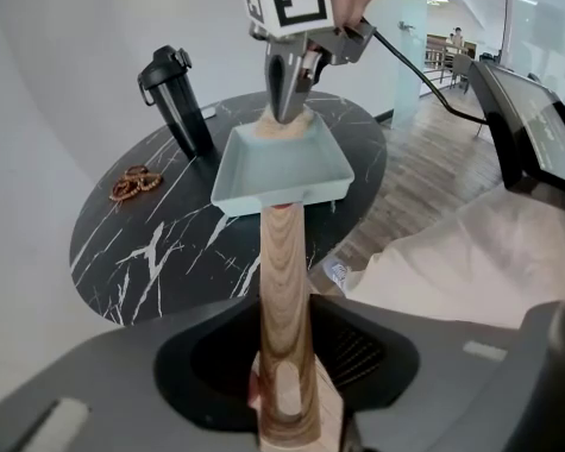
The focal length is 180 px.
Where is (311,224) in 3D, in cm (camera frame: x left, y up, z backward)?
(-3.1, 0.2, -19.6)

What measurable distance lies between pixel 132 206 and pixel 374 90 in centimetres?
173.4

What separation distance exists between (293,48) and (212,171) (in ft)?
0.748

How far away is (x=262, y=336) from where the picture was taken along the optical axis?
9.4cm

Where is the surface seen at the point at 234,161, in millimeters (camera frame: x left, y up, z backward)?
(76, 102, -267)

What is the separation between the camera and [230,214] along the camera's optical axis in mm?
215

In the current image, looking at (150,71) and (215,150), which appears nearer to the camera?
(150,71)

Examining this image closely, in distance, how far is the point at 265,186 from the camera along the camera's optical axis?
0.242 meters

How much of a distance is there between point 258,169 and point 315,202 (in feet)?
0.373

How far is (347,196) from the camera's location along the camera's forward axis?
209mm

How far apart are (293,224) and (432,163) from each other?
1544 millimetres

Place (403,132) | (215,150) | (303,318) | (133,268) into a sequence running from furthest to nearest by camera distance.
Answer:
(403,132) → (215,150) → (133,268) → (303,318)

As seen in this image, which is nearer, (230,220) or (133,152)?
(230,220)

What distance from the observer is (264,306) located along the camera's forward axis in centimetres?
10.1

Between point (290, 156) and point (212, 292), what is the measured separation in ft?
0.724

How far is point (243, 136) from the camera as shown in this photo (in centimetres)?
30.0

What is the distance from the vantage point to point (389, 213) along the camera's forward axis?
36.99 inches

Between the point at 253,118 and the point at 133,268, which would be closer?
the point at 133,268

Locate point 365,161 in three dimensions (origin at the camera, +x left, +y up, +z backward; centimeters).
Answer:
(-12.5, 9.5, -24.2)

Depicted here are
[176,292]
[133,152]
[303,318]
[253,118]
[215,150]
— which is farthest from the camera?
[133,152]

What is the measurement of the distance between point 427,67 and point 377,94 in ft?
7.046

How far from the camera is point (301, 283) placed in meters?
0.106

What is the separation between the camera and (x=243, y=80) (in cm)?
73.3
